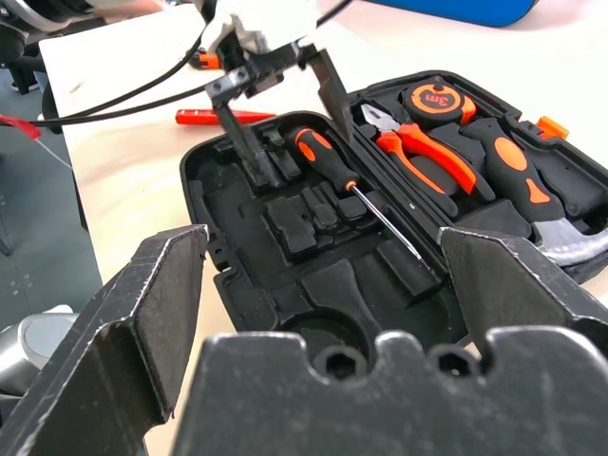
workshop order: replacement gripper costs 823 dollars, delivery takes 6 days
1. Which one is closer up, pixel (346, 313) or pixel (83, 69)?
pixel (346, 313)
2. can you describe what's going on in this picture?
an open black toolkit case is lying on a light wooden table, with several black and orange tools in it. a robot gripper reaches in from the top, and the dark jaws of another gripper fill the bottom of the view. some grey floor shows on the left.
3. camera to the orange tape measure near (435, 98) distance pls
Round it.
35 centimetres
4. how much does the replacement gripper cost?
the replacement gripper costs 823 dollars.
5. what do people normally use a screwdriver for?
it's normally used for tightening or loosening screws.
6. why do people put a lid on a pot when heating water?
a lid traps the heat and steam, so the water boils faster.
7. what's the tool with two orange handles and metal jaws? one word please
pliers
8. Tell me if pixel (384, 257) is farther away than pixel (485, 284). (Y/N)
Y
